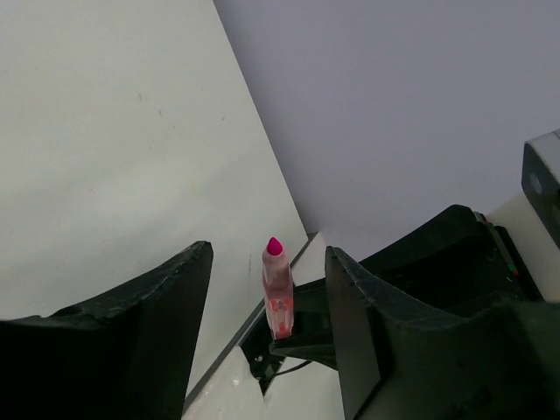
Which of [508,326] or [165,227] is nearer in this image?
[508,326]

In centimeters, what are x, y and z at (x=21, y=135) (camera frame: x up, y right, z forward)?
(8.3, -27.5, 36.2)

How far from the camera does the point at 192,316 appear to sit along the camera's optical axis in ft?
0.411

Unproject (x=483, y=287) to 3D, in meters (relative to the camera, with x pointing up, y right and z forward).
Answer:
(-0.037, 0.100, 0.167)

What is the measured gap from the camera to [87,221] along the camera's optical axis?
402 mm

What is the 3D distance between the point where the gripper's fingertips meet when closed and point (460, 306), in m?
0.097

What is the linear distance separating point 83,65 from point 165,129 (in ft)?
0.440

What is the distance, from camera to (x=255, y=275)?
0.645 m

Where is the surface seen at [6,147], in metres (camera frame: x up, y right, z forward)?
(0.067, -0.280, 0.348)

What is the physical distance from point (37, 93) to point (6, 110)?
4.1 cm

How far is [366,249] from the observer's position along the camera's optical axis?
0.831m

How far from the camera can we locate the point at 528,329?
33 millimetres

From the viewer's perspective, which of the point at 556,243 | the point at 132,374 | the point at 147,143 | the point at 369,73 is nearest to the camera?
the point at 132,374

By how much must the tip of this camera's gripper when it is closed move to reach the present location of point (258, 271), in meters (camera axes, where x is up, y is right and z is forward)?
(-0.095, -0.035, 0.505)

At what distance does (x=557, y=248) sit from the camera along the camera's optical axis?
0.513 ft

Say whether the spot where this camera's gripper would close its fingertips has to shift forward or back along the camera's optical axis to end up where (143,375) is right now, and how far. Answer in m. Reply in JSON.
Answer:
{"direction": "back", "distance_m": 0.068}

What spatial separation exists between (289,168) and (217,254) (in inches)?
13.01

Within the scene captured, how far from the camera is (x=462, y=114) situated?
62.4 centimetres

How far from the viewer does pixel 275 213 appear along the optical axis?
0.740 metres

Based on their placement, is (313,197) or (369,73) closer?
(369,73)

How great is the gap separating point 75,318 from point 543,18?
2.341 ft

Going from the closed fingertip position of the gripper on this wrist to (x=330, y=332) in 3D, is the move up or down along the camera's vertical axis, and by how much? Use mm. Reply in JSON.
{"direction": "down", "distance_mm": 48}

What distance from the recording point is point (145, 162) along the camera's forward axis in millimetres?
486

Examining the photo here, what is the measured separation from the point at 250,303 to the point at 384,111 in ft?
1.482

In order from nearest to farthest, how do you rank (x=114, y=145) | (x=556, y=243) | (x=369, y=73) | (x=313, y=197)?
1. (x=556, y=243)
2. (x=114, y=145)
3. (x=369, y=73)
4. (x=313, y=197)

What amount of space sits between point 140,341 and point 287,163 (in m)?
0.757

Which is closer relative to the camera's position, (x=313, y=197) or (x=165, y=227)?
(x=165, y=227)
